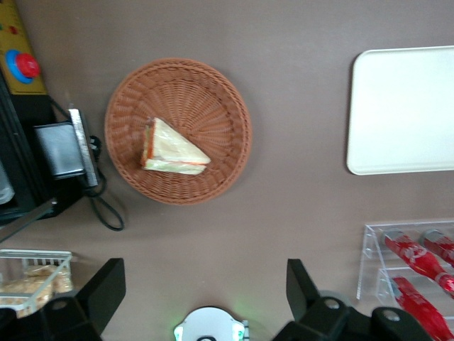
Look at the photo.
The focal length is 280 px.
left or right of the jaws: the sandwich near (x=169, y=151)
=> The answer is left.
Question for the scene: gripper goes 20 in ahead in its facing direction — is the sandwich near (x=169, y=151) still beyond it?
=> nope
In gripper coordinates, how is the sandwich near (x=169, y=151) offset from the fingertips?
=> The gripper should go 3.8 in to the left, 1.4 in up and 14.2 in forward.
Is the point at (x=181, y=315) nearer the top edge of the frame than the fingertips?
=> Nope.
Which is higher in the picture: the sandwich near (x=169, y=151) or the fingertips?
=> The sandwich near (x=169, y=151) is higher in the picture.
